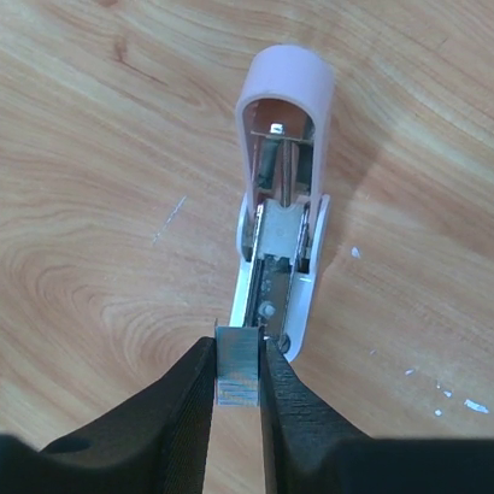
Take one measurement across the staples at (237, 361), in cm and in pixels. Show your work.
True size ~ 2.4 cm
Opposite edges: (237, 327), (237, 406)
Apparent size = 406 - 327 = 79 px
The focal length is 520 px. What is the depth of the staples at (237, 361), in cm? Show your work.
Distance = focal length * true size / apparent size = 520 * 2.4 / 79 = 15.8 cm
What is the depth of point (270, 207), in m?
0.170
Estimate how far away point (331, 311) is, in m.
0.191
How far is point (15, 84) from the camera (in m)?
0.204
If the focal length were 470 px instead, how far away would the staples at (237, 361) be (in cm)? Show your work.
Distance = focal length * true size / apparent size = 470 * 2.4 / 79 = 14.3 cm
